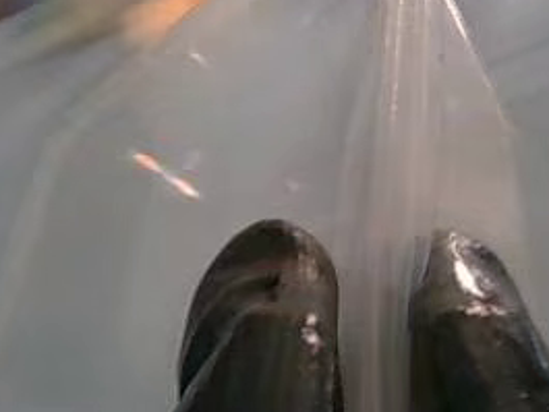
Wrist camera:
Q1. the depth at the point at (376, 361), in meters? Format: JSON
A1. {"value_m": 0.080}

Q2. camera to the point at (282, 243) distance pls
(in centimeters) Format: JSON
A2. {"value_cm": 8.3}

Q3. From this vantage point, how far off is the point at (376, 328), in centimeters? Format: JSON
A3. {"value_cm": 8.3}

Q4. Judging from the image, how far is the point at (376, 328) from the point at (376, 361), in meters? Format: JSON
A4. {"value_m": 0.004}

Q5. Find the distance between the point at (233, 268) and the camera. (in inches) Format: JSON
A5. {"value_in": 3.4}

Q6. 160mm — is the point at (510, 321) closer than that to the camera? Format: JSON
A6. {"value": true}

